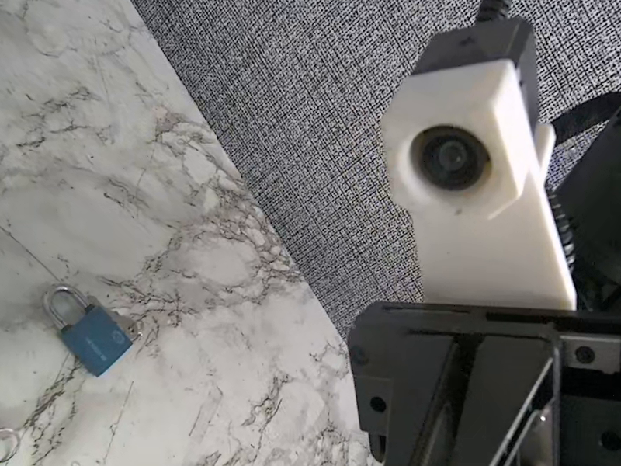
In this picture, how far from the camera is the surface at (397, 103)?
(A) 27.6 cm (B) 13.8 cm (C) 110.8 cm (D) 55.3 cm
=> (B) 13.8 cm
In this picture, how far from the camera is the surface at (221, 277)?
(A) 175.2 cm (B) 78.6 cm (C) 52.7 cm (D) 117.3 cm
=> (C) 52.7 cm
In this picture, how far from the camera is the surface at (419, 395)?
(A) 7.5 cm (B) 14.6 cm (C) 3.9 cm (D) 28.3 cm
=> (B) 14.6 cm
